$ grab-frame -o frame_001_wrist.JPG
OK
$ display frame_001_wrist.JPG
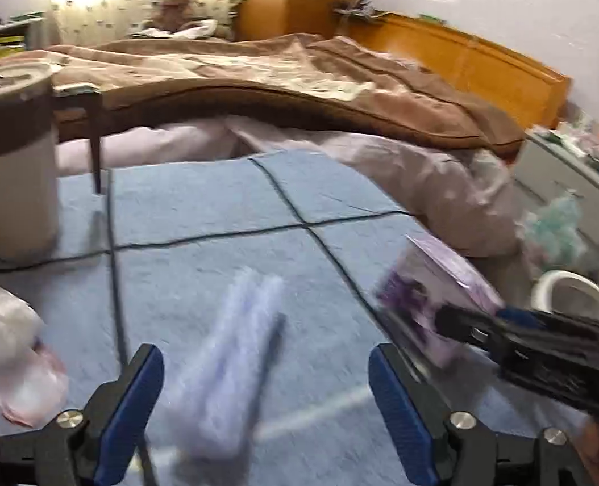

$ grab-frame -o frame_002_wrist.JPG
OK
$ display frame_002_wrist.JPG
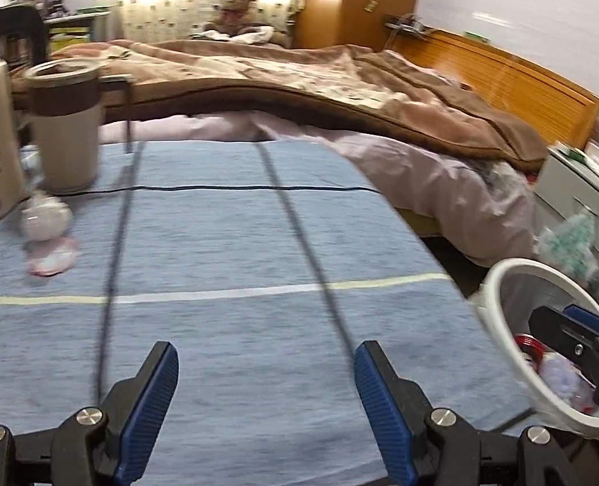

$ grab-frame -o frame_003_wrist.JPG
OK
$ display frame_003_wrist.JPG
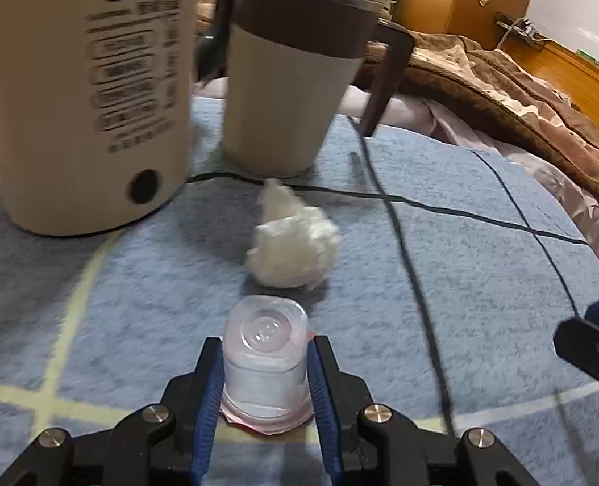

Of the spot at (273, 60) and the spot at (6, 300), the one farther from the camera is the spot at (273, 60).
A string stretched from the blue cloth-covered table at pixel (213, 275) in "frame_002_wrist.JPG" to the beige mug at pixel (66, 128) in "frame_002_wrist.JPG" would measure 212 millimeters.
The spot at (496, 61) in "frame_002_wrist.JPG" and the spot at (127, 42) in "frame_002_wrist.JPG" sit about 1770 millimeters from each other.
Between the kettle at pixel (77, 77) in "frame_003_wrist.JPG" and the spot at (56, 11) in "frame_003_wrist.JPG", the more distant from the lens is the kettle at pixel (77, 77) in "frame_003_wrist.JPG".
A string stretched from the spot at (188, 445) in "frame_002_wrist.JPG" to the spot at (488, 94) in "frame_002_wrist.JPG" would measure 1778 millimeters.
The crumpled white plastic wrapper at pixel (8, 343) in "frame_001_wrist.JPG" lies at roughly 129 millimeters from the camera.
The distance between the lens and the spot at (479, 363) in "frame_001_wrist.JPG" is 213 millimeters.
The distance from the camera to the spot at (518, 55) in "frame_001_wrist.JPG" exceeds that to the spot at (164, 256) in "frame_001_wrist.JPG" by 870 millimeters.
